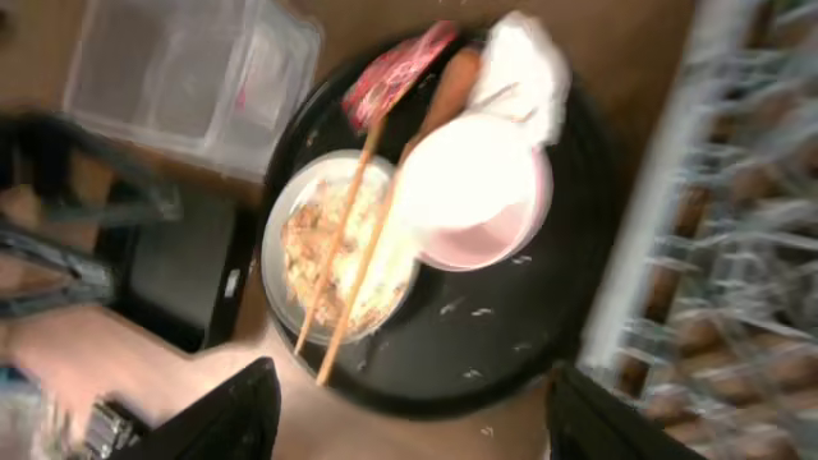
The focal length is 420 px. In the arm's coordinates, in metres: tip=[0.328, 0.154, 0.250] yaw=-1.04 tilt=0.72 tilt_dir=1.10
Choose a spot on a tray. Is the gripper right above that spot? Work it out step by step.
Tray: at (435, 364)
Going straight down, the gripper lands at: (547, 320)
Error right in the picture ≈ -0.099 m
Error up in the picture ≈ -0.042 m
Picture right, in the arm's axes = (cos(yaw), sin(yaw)) = (cos(-1.04), sin(-1.04)) = (0.506, -0.862)
Picture up, in the arm's axes = (-sin(yaw), cos(yaw)) = (0.862, 0.506)
Move = error right × picture right + error up × picture up = -0.099 × (0.506, -0.862) + (-0.042) × (0.862, 0.506) = (-0.086, 0.064) m
Target = tip + move = (0.328, 0.154) + (-0.086, 0.064) = (0.242, 0.218) m
Length of the move = √((-0.086)² + 0.064²) = 0.107 m
Lined up (within 0.02 m)? 0.107 ≥ 0.02, so no
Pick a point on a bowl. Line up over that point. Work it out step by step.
Bowl: at (467, 192)
Going straight down, the gripper lands at: (547, 320)
Error right in the picture ≈ -0.066 m
Error up in the picture ≈ 0.113 m
Picture right, in the arm's axes = (cos(yaw), sin(yaw)) = (cos(-1.04), sin(-1.04)) = (0.506, -0.862)
Picture up, in the arm's axes = (-sin(yaw), cos(yaw)) = (0.862, 0.506)
Move = error right × picture right + error up × picture up = -0.066 × (0.506, -0.862) + 0.113 × (0.862, 0.506) = (0.064, 0.114) m
Target = tip + move = (0.328, 0.154) + (0.064, 0.114) = (0.392, 0.268) m
Length of the move = √(0.064² + 0.114²) = 0.131 m
Lined up before moving (within 0.02 m)? 0.131 ≥ 0.02, so no
